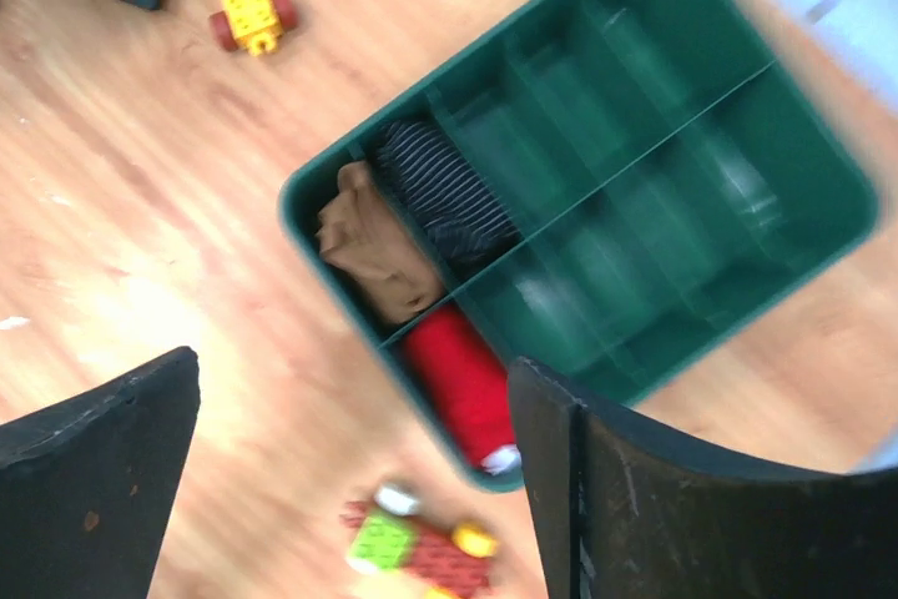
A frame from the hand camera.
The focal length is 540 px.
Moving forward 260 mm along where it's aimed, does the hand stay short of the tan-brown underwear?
No.
